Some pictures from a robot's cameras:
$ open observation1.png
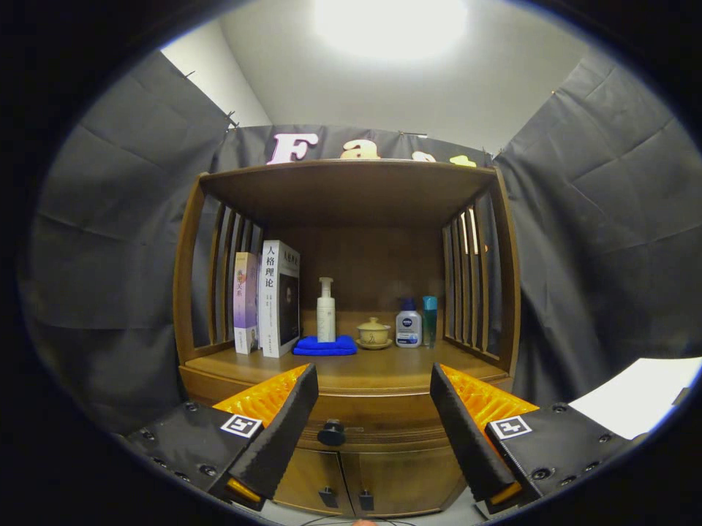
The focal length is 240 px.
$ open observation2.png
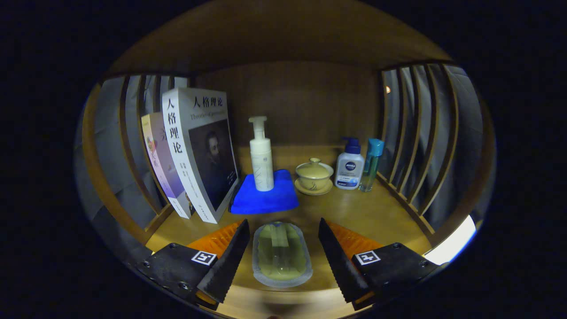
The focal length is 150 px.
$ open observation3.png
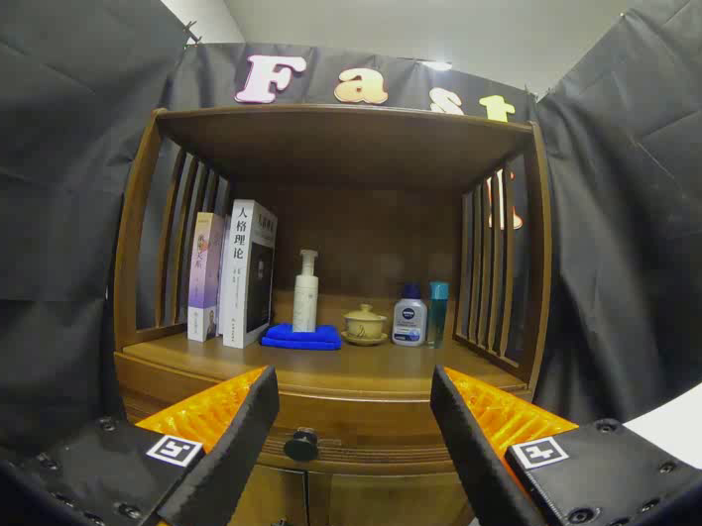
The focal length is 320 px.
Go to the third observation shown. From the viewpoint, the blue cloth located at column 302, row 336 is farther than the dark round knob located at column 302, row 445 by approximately 24.0 cm.
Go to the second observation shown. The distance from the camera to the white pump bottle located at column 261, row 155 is 27.8 cm.
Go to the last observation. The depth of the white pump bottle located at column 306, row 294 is 58.9 cm.
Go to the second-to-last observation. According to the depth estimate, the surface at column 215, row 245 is 8.7 cm from the camera.
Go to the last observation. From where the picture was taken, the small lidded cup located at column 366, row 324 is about 56.8 cm away.
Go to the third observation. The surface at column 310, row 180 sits 67.0 cm from the camera.
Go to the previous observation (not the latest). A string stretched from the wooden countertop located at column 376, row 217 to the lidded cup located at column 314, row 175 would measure 16.4 cm.
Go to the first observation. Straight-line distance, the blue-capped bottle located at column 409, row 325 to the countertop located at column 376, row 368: 18.5 cm.
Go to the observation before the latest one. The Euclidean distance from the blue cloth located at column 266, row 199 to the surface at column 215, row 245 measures 18.7 cm.
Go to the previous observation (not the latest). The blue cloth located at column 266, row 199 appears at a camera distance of 27.3 cm.
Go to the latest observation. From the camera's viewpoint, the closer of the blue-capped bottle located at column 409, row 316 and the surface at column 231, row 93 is the blue-capped bottle located at column 409, row 316.
